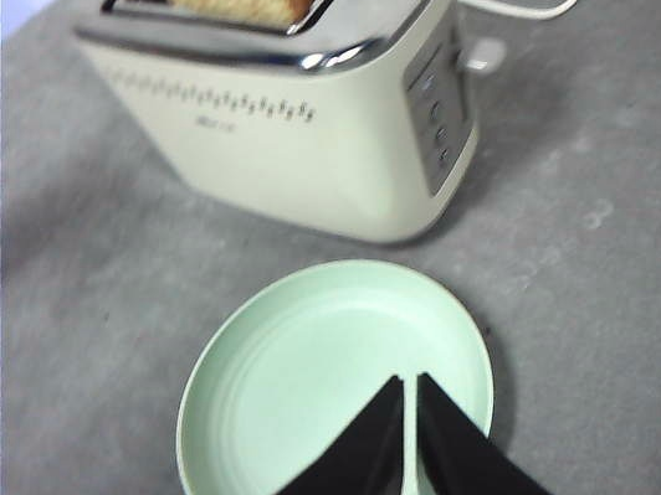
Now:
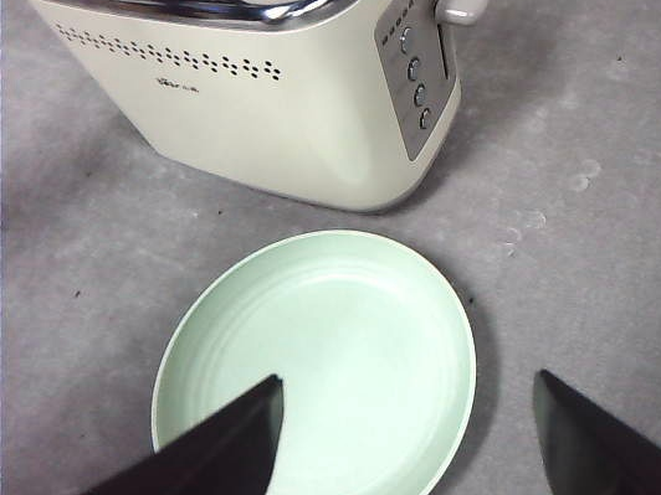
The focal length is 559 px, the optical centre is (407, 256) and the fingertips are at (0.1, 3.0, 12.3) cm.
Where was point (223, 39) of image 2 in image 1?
[261, 84]
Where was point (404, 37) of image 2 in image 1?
[427, 85]
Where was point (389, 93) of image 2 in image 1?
[413, 135]
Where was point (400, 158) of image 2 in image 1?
[421, 194]
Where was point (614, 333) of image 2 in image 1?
[628, 365]
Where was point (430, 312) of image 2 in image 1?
[448, 340]
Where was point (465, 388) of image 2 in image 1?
[482, 416]
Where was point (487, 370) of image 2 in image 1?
[504, 399]
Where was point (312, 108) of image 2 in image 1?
[340, 147]
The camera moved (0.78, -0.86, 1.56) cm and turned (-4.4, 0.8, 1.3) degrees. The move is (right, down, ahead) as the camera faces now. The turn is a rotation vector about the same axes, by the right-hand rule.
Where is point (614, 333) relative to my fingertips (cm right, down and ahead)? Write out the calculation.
Same point in image 1: (628, 365)
Lens distortion: small
Corrected for the turn = (628, 365) rotated by (4.4, -0.8, -1.3) degrees = (618, 316)
Disparity in y = 316 - 333 = -17 px
Pixels from centre = 316 - 256 = 60 px
Depth = (focal length * move down - pixels from centre * move ahead) / disparity = (559 * (-0.86) - 60 * 1.56) / (-17) = (-480.74 - 93.6) / (-17) = -574.34 / (-17) = 33.8 cm
Right of the camera = (x - centre x) * depth / focal length = (614 - 407) * 33.8 / 559 = 12.5 cm
Down from the camera = (y - centre y) * depth / focal length = (333 - 256) * 33.8 / 559 = 4.7 cm
Offset = (right, down, depth) - fingertips = (12.5, 4.7, 33.8) - (0.1, 3.0, 12.3) = (12.4, 1.7, 21.5) cm
Between the fingers? no
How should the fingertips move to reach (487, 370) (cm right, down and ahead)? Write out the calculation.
Same point in image 1: (504, 399)
Lens distortion: small
Corrected for the turn = (504, 399) rotated by (4.4, -0.8, -1.3) degrees = (497, 352)
Disparity in y = 352 - 370 = -18 px
Pixels from centre = 352 - 256 = 96 px
Depth = (focal length * move down - pixels from centre * move ahead) / disparity = (559 * (-0.86) - 96 * 1.56) / (-18) = (-480.74 - 149.76) / (-18) = -630.5 / (-18) = 35.0 cm
Right of the camera = (x - centre x) * depth / focal length = (487 - 407) * 35.0 / 559 = 5.0 cm
Down from the camera = (y - centre y) * depth / focal length = (370 - 256) * 35.0 / 559 = 7.1 cm
Offset = (right, down, depth) - fingertips = (5.0, 7.1, 35.0) - (0.1, 3.0, 12.3) = (4.9, 4.1, 22.7) cm
Between the fingers? no
